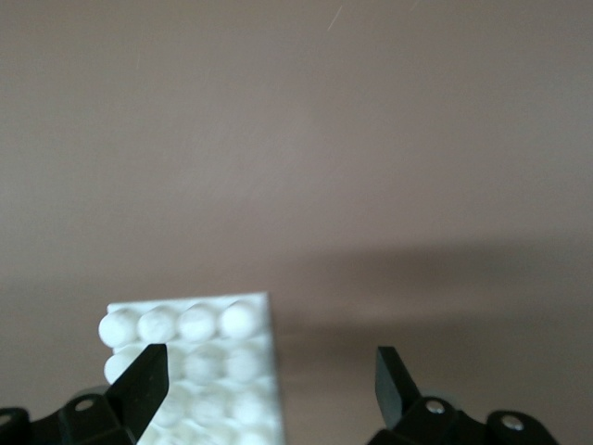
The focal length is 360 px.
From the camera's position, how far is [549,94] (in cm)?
23.7

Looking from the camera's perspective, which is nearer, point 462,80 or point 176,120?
point 462,80

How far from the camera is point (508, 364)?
250 mm

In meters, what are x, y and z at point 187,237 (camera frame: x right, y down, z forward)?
(-0.085, 0.011, 0.274)

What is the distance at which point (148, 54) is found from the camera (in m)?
0.273

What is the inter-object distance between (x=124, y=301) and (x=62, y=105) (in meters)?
0.166

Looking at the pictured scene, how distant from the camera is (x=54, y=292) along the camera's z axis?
0.294 meters

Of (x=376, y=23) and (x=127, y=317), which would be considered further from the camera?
(x=127, y=317)

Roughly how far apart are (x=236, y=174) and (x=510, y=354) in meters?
0.233

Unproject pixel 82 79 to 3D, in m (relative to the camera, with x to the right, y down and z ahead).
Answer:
(-0.173, -0.115, 0.283)

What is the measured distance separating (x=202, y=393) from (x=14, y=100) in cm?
28.0

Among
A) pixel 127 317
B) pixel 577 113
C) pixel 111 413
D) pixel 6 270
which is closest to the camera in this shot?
pixel 111 413

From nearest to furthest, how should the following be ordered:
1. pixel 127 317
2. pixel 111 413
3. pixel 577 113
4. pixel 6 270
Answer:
1. pixel 111 413
2. pixel 577 113
3. pixel 127 317
4. pixel 6 270

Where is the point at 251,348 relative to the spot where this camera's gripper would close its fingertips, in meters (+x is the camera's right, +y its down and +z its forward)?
(-0.024, 0.031, 0.097)

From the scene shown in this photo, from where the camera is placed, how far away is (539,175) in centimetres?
24.0

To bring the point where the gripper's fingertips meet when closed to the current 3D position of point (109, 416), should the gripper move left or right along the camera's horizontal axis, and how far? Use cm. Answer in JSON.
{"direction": "left", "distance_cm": 4.3}

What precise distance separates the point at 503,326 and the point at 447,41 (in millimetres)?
201

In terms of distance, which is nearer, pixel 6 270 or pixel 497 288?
pixel 497 288

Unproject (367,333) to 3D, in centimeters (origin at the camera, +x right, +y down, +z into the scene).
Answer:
(5.0, 8.0, 26.2)

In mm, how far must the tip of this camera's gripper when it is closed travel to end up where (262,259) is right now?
110

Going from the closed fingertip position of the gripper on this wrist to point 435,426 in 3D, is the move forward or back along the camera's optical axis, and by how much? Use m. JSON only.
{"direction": "back", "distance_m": 0.068}

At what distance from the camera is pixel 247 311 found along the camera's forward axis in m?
0.263

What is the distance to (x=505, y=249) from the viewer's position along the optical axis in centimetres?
24.6

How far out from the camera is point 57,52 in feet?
0.932

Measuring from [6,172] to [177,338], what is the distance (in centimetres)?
20.3

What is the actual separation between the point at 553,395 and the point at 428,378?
84mm

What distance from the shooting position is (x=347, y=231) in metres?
0.259
